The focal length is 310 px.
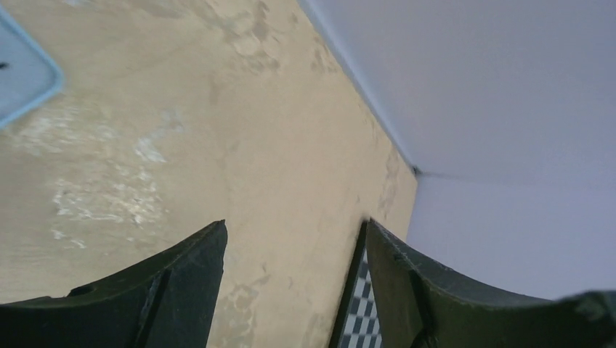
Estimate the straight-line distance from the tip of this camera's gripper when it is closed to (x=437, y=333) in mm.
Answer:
90

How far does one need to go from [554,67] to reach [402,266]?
20.53 inches

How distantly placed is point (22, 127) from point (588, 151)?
845 mm

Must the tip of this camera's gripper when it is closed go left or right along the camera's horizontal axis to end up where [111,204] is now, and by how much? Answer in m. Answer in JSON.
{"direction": "left", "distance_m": 0.165}

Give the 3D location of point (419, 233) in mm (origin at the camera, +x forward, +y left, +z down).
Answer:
(907, -311, 164)

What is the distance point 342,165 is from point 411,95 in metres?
0.205

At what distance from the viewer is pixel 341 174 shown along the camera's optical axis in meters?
0.570

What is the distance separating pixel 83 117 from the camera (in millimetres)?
244

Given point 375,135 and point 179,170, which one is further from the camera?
point 375,135

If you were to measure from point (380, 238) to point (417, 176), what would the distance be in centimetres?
91.6

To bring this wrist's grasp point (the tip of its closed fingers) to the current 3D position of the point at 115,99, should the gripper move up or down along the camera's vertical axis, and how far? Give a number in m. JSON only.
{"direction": "up", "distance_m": 0.090}

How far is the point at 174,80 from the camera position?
0.302 metres

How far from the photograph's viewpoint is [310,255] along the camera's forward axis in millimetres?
513

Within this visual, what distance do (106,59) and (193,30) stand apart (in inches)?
3.69

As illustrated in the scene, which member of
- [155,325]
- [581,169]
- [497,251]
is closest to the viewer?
[155,325]

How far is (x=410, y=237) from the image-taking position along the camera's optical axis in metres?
0.912

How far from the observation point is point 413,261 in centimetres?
9.4

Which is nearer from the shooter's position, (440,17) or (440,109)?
(440,17)

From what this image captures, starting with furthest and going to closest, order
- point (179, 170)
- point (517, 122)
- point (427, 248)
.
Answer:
1. point (427, 248)
2. point (517, 122)
3. point (179, 170)

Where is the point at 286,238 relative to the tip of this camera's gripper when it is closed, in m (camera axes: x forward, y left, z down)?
(0.312, 0.031, 0.067)

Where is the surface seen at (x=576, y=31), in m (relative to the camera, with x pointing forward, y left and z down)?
(0.390, -0.333, -0.184)

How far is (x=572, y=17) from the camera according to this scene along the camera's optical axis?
1.230ft

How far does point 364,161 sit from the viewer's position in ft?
2.110

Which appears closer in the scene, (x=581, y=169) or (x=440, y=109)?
(x=440, y=109)

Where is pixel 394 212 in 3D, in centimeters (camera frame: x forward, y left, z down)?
(80.7, -21.0, 9.3)

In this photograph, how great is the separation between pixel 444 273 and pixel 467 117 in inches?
24.76

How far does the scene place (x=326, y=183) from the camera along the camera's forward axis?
537 millimetres
